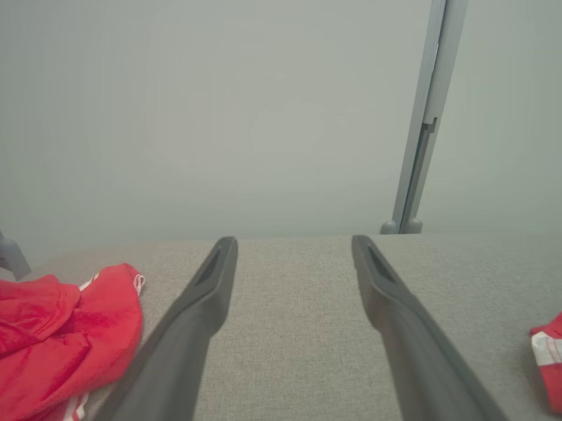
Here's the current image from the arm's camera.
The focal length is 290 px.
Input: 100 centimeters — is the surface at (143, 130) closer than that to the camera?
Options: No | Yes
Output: Yes
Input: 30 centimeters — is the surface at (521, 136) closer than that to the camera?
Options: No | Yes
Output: No
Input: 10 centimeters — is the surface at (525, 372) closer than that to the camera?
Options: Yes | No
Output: No
